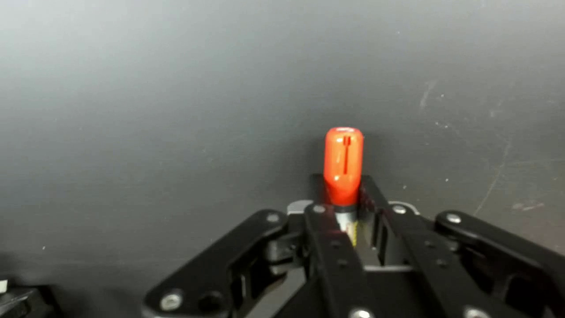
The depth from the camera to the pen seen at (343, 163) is 157 mm.
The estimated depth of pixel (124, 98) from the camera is 189 mm.
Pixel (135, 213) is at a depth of 211 mm.
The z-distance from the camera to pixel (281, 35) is 175 mm.
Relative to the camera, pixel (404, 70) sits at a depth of 178 mm.
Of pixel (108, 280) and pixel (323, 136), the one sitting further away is pixel (108, 280).
